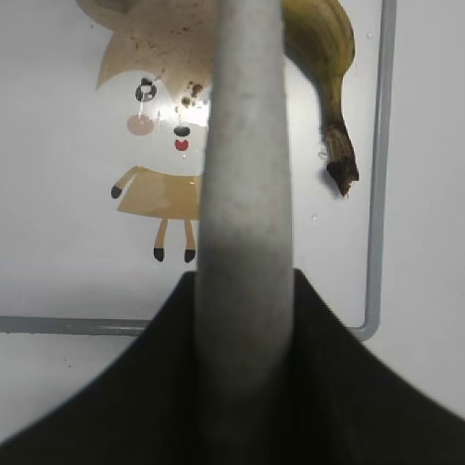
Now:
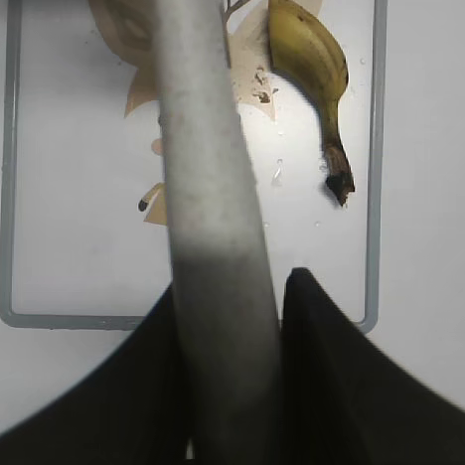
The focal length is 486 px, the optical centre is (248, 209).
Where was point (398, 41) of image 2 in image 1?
[410, 13]
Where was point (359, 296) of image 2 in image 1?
[359, 300]
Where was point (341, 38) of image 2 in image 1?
[346, 7]
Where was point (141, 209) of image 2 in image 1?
[114, 196]
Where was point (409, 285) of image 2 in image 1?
[415, 287]
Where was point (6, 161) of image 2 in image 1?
out of view
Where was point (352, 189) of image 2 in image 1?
[356, 177]
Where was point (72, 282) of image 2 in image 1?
[31, 278]
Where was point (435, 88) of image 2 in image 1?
[449, 68]
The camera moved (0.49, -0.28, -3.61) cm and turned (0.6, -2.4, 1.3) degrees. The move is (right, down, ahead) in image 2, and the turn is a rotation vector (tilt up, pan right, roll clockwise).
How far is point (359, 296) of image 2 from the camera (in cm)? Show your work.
Same point in image 1: (359, 300)
Lens distortion: small
With the camera's turn undone = (359, 300) rotated by (-0.6, 2.4, -1.3) degrees = (383, 303)
Parallax in x = 383 − 359 = 24 px
Pixels from centre = 383 − 248 = 135 px
Depth = (focal length × move right − pixels from centre × move ahead) / parallax = (486 × 0.49 − 135 × (-3.61)) / 24 = (238.14 − (-487.35)) / 24 = 725.49 / 24 = 30.2 cm
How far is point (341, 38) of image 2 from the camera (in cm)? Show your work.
Same point in image 1: (346, 7)
Lens distortion: small
With the camera's turn undone = (346, 7) rotated by (-0.6, 2.4, -1.3) degrees = (362, 9)
Parallax in y = 9 − 38 = -29 px
Pixels from centre = 9 − 209 = -200 px
Depth = (focal length × move down − pixels from centre × move ahead) / parallax = (486 × (-0.28) − (-200) × (-3.61)) / (-29) = (-136.08 − 722) / (-29) = -858.08 / (-29) = 29.6 cm
